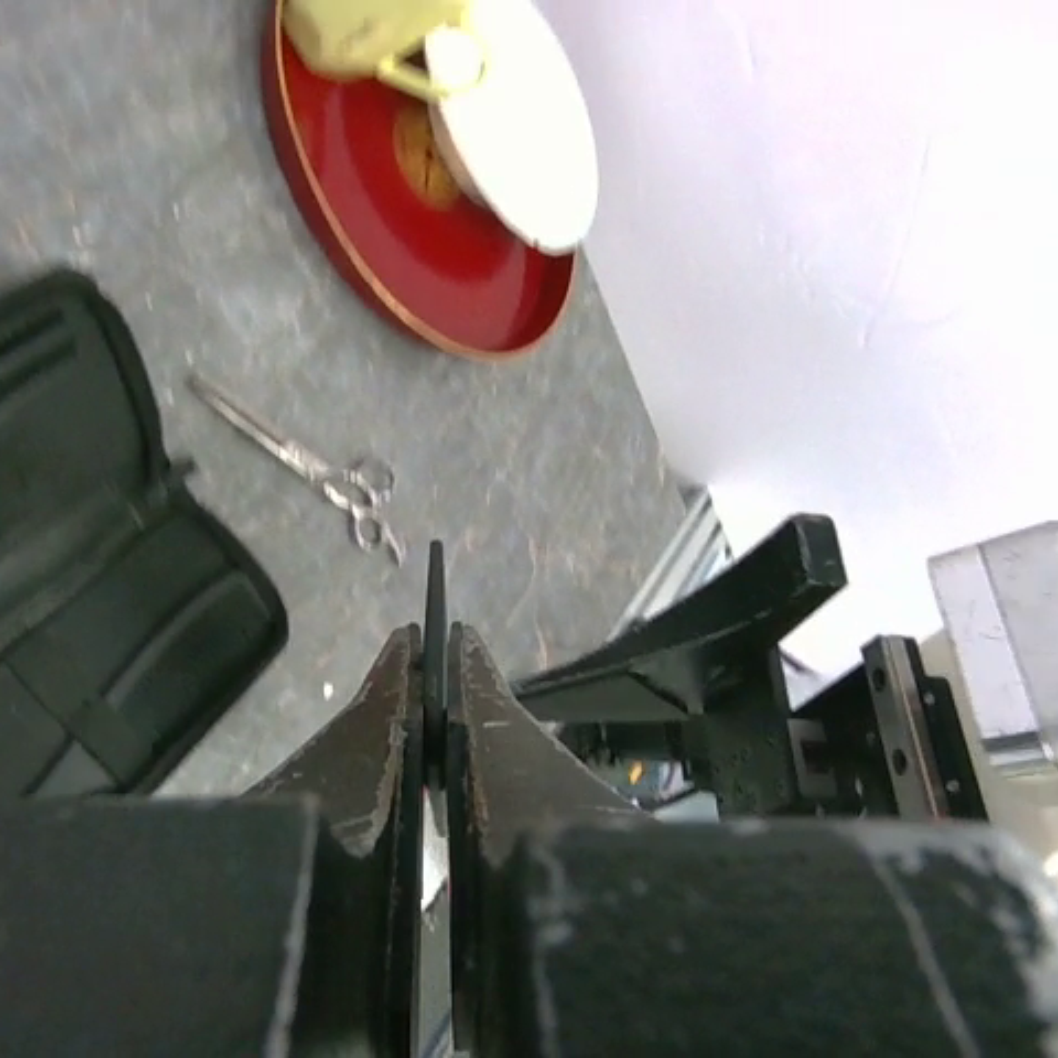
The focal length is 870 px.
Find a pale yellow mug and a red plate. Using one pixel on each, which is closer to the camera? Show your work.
Pale yellow mug: at (342, 38), depth ≈ 49.9 cm
Red plate: at (426, 254), depth ≈ 59.1 cm
Depths: 49.9 < 59.1
Answer: pale yellow mug
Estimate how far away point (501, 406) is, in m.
0.640
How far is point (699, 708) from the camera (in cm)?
27.2
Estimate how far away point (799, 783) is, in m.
0.226
